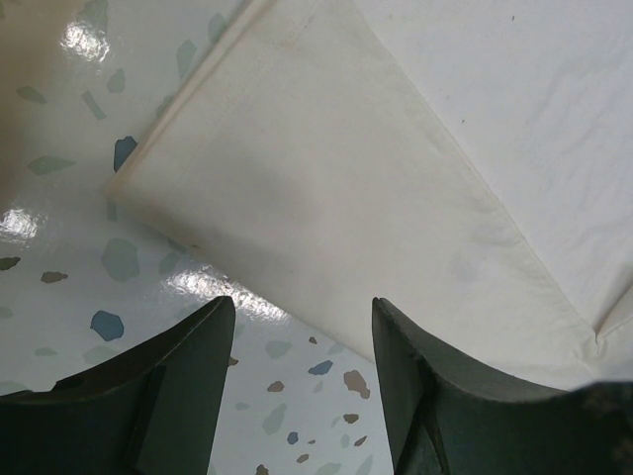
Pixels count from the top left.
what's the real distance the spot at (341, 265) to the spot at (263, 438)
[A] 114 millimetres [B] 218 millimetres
A
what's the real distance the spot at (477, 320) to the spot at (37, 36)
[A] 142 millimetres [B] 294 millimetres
B
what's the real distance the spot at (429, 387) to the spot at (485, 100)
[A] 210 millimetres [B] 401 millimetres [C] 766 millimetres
A
